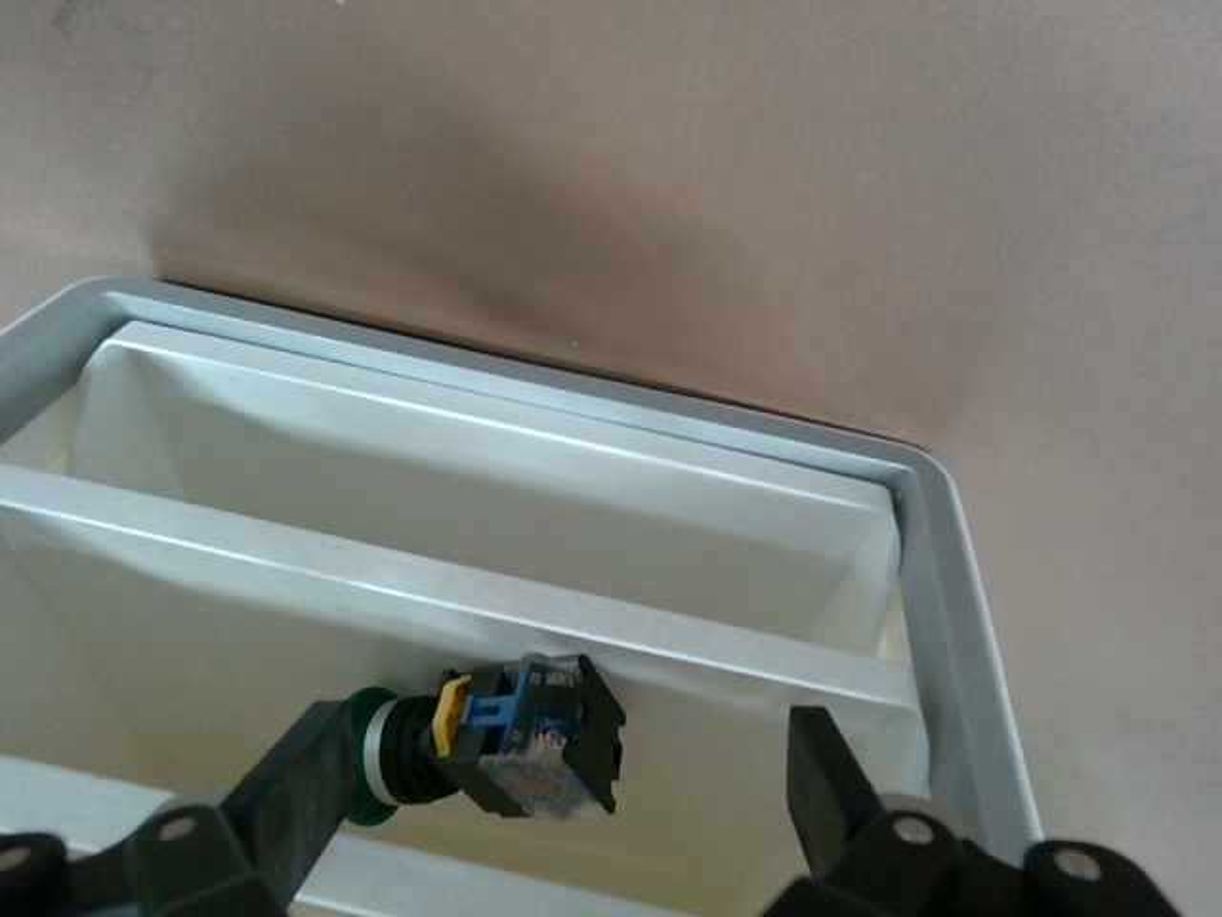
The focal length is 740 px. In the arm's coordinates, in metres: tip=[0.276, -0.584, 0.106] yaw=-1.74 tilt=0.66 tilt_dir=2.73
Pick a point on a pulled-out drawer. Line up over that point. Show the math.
Pulled-out drawer: pixel (571, 405)
Spot straight below the gripper: (570, 746)
Gap right in the image ≈ -0.022 m
Gap up in the image ≈ 0.017 m
Image right, in the arm's axes = (cos(yaw), sin(yaw)) = (cos(-1.74), sin(-1.74)) = (-0.168, -0.986)
Image up, in the arm's axes = (-sin(yaw), cos(yaw)) = (0.986, -0.168)
Move = gap right × image right + gap up × image up = -0.022 × (-0.168, -0.986) + 0.017 × (0.986, -0.168) = (0.020, 0.019) m
Goal = tip + move = (0.276, -0.584) + (0.020, 0.019) = (0.296, -0.565) m
Distance to move = √(0.020² + 0.019²) = 0.028 m
Lined up before the move (within 0.02 m)? 0.028 ≥ 0.02, so no
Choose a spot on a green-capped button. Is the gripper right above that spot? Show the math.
Green-capped button: pixel (503, 736)
Spot straight below the gripper: (570, 746)
Gap right in the image ≈ -0.022 m
Gap up in the image ≈ -0.020 m
Image right, in the arm's axes = (cos(yaw), sin(yaw)) = (cos(-1.74), sin(-1.74)) = (-0.168, -0.986)
Image up, in the arm's axes = (-sin(yaw), cos(yaw)) = (0.986, -0.168)
Move = gap right × image right + gap up × image up = -0.022 × (-0.168, -0.986) + (-0.020) × (0.986, -0.168) = (-0.016, 0.025) m
Goal = tip + move = (0.276, -0.584) + (-0.016, 0.025) = (0.260, -0.559) m
Distance to move = √((-0.016)² + 0.025²) = 0.030 m
Lined up (within 0.02 m)? 0.030 ≥ 0.02, so no
